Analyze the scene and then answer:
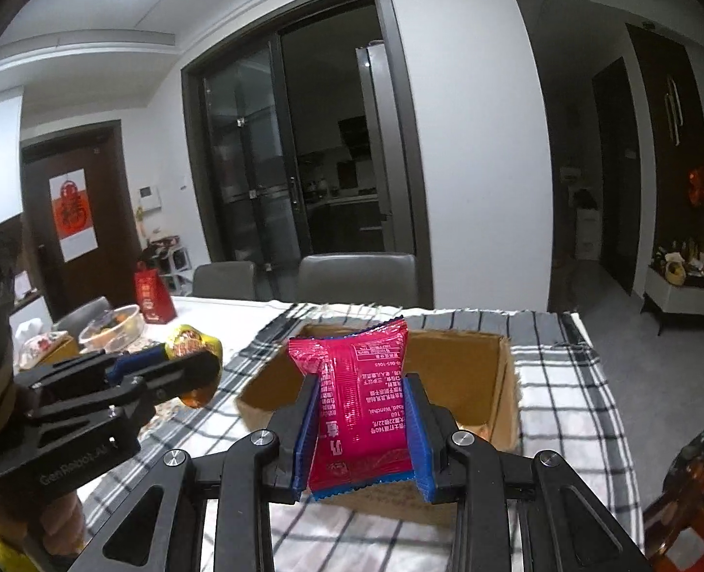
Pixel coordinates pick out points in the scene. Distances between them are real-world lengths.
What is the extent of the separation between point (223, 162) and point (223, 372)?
5.734 feet

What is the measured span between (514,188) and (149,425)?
57.25 inches

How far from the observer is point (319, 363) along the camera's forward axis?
4.80 inches

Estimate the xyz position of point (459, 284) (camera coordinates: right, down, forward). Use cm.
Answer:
(52.3, -1.3, 139.8)

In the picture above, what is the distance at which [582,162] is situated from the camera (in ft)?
7.867

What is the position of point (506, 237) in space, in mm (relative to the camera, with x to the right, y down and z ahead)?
(696, -227, 1219)

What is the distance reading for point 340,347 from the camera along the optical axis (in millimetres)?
125

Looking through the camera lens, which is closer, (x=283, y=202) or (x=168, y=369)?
(x=168, y=369)

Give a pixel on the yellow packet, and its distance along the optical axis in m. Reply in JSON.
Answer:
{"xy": [192, 343], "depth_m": 0.147}

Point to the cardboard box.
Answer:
[498, 394]

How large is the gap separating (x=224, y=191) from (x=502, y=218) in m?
1.756

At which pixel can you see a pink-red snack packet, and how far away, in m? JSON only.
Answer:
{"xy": [357, 404], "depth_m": 0.107}

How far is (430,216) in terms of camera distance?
4.378 ft

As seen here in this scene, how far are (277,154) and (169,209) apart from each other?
1.096m

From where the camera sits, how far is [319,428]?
0.105 metres

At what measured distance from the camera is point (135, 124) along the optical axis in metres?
1.711

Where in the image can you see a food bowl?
[114,326]

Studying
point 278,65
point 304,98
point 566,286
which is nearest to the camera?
point 278,65

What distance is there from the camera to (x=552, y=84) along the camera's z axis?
7.278ft

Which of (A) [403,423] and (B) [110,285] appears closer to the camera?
(A) [403,423]

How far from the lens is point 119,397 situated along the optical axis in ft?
0.286
